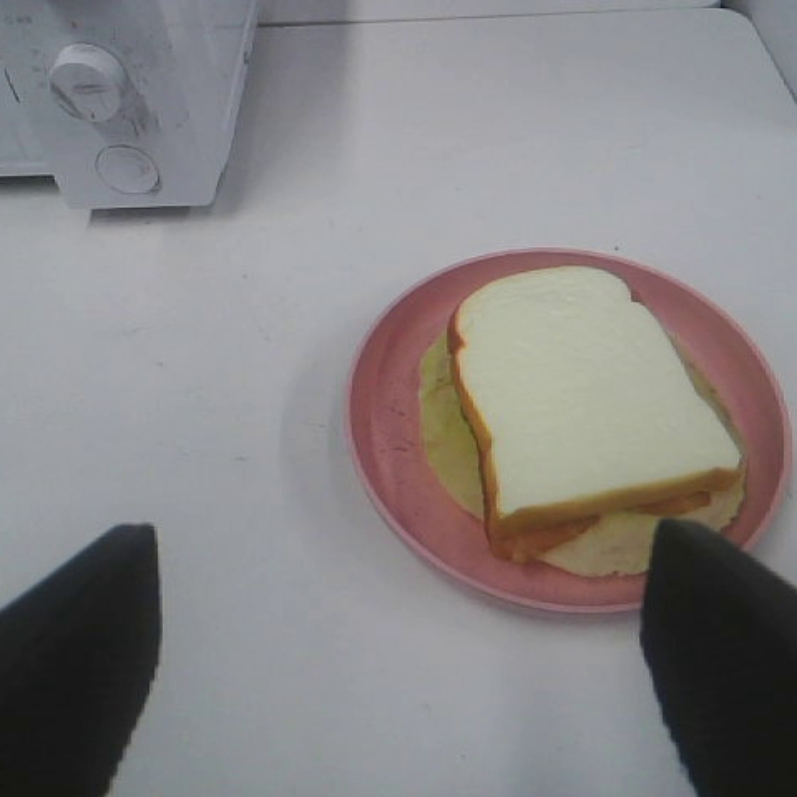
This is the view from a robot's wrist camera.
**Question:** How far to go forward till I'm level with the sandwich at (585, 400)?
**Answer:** 23.9 cm

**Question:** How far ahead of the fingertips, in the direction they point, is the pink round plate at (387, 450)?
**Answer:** 26.9 cm

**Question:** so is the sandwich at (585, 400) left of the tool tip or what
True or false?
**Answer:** false

